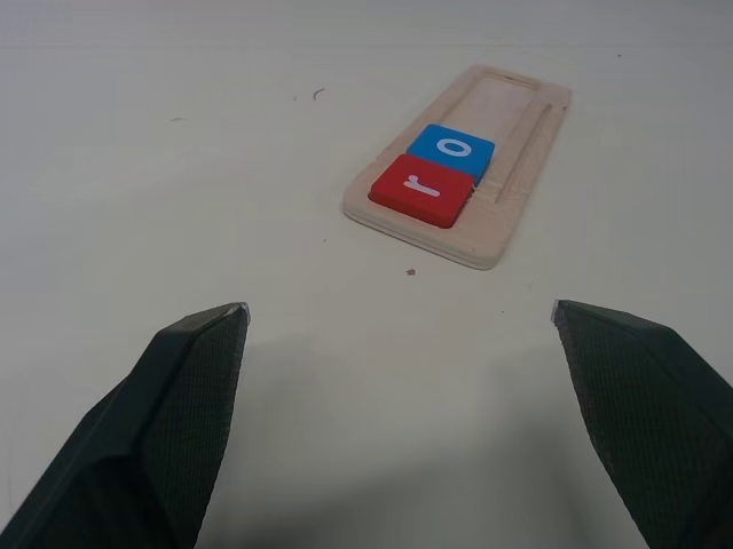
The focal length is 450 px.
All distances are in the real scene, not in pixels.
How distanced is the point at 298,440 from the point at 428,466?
3.1 cm

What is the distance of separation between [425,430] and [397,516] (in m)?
0.021

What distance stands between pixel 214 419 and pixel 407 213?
10.4 cm

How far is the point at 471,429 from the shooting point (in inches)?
4.47

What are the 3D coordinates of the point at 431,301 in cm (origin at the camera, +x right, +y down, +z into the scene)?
(2.0, 0.7, 14.6)

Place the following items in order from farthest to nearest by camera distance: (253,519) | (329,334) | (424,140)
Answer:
(424,140) → (329,334) → (253,519)

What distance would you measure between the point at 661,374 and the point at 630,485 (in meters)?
0.021

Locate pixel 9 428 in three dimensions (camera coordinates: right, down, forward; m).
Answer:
(-0.085, 0.035, 0.105)

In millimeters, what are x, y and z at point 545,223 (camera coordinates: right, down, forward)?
(71, -22, 181)

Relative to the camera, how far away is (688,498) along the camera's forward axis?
62 mm

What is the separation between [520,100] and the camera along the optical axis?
251 millimetres

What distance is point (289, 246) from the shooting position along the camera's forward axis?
0.157 metres

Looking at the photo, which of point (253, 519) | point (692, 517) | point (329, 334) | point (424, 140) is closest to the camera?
point (692, 517)

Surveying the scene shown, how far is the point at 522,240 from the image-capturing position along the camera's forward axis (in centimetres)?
17.2

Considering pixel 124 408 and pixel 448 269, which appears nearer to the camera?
pixel 124 408

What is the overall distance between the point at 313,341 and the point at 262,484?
1.60 inches

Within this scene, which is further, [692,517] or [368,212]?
[368,212]

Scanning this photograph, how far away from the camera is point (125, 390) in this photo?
0.213 feet

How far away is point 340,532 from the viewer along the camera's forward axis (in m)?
0.095

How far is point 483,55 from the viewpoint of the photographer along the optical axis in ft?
0.951

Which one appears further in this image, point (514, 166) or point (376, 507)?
point (514, 166)

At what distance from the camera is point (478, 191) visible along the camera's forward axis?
18.0 centimetres

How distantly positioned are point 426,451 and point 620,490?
4.3cm
